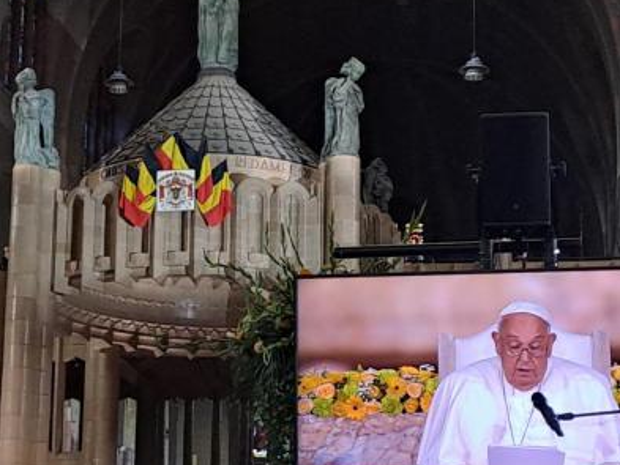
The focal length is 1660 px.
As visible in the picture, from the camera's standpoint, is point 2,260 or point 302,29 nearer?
point 2,260

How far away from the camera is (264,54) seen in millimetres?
38628

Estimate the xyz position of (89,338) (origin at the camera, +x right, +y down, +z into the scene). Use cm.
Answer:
(-271, 130, 2022)

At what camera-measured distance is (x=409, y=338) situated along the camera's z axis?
8.67 metres

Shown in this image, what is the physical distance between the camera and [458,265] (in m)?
20.8

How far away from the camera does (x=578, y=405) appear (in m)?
8.42

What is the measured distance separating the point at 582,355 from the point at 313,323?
1.41 meters

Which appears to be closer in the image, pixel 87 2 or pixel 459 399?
pixel 459 399

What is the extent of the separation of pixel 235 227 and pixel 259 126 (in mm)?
2671

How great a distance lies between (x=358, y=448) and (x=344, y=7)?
29813 millimetres

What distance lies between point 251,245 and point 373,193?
20.2 ft

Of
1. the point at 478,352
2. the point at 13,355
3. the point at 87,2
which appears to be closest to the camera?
the point at 478,352

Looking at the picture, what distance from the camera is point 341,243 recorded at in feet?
63.8

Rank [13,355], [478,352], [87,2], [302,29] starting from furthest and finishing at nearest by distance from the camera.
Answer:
[302,29] > [87,2] > [13,355] > [478,352]

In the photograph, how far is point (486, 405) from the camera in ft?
27.9

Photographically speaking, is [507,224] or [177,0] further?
[177,0]

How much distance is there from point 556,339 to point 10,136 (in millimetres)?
20210

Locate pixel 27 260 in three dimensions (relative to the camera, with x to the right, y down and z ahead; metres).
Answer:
(-3.38, 0.34, 19.70)

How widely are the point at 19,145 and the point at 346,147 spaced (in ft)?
13.0

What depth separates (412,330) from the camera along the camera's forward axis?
341 inches

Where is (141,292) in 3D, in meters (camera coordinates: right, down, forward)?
(-1.99, 0.71, 19.51)

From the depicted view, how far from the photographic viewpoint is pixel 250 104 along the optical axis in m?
22.2

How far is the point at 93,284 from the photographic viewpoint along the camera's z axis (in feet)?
64.1
